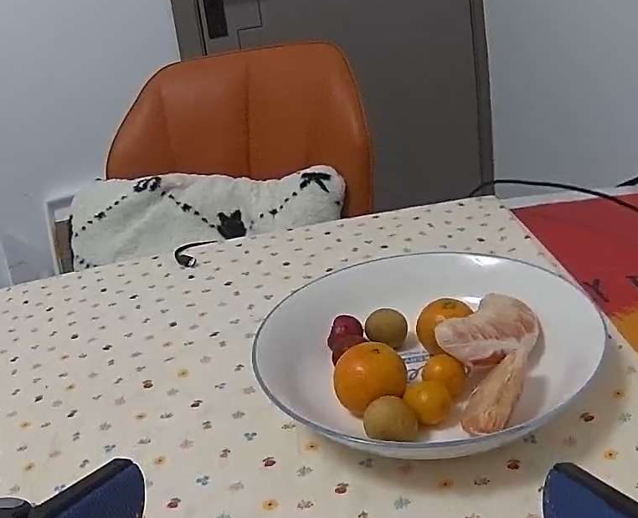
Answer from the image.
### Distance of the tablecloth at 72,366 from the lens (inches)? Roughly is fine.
18in

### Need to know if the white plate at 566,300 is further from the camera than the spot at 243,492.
yes

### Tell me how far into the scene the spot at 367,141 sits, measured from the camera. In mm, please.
927mm

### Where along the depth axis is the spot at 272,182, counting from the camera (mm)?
997mm

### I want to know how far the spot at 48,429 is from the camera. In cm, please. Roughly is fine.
38cm

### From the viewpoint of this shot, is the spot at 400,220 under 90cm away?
yes

